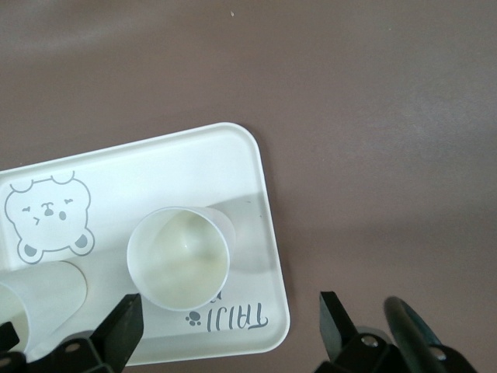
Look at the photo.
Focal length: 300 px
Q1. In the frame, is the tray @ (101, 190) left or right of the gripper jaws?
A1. left

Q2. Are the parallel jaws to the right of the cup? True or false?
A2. true

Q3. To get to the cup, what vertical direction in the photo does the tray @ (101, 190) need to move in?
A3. down

